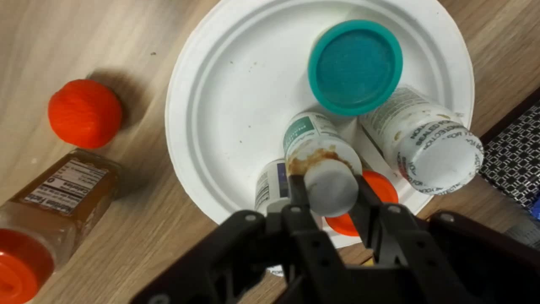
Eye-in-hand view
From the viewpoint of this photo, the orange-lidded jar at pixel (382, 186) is 20 cm away.
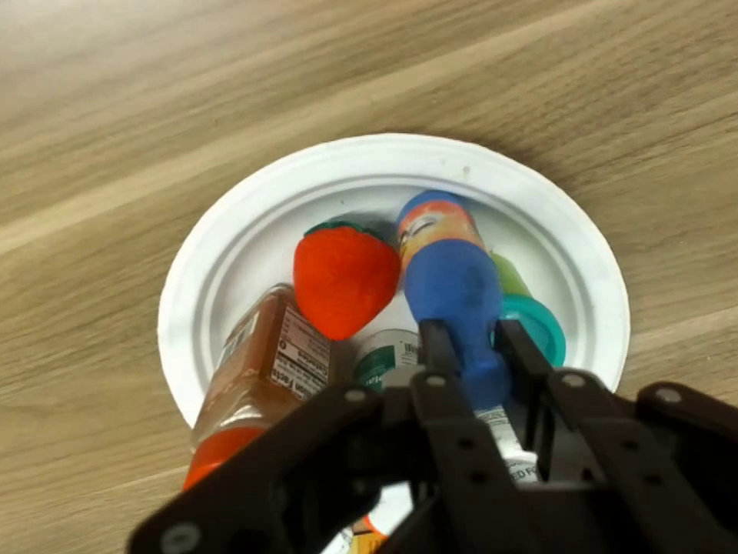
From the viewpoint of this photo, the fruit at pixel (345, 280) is 22 cm away.
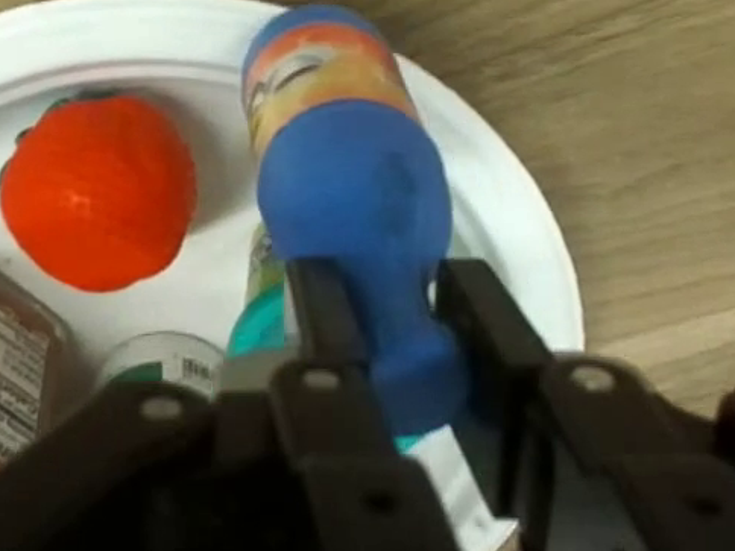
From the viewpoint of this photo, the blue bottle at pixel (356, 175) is 18 cm away.
